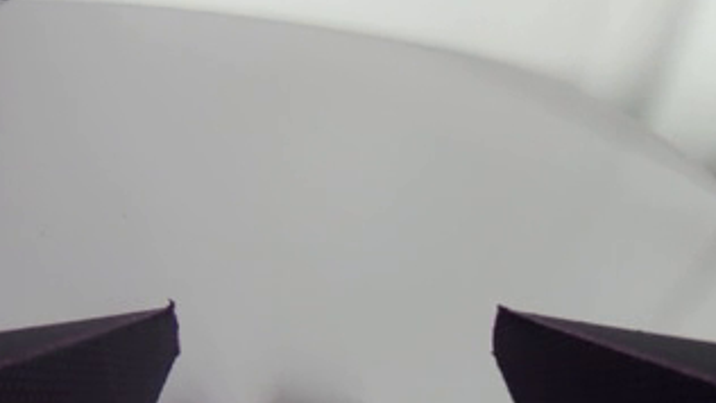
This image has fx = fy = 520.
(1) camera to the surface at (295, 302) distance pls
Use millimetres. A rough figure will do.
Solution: 446 mm
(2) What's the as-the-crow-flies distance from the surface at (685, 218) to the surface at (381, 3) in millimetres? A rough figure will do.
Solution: 553 mm
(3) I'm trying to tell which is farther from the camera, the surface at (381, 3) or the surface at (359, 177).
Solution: The surface at (381, 3)
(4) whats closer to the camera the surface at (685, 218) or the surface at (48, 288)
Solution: The surface at (48, 288)
